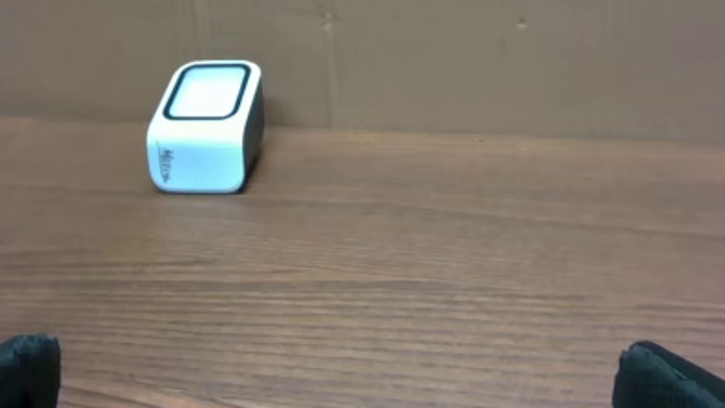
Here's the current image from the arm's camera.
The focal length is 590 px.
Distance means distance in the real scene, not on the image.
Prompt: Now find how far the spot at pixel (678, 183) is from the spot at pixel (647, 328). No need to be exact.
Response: approximately 21 centimetres

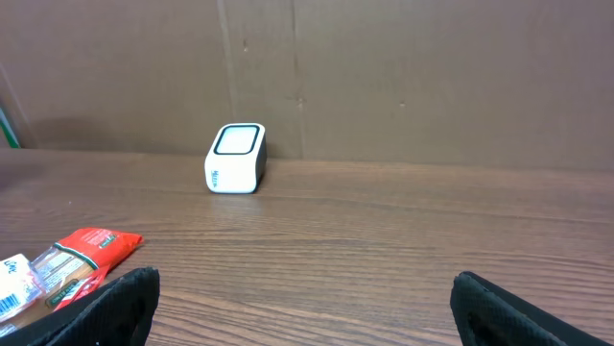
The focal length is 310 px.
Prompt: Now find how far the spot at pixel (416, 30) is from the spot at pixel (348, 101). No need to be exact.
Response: approximately 16 centimetres

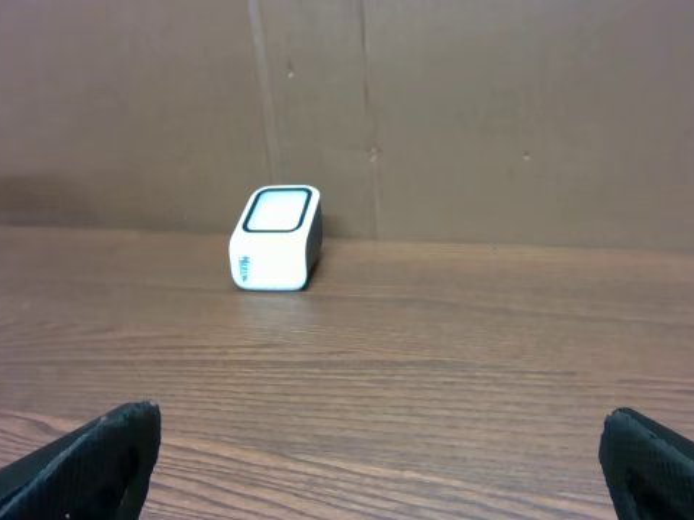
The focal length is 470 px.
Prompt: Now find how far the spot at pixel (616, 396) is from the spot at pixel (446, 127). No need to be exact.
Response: approximately 36 centimetres

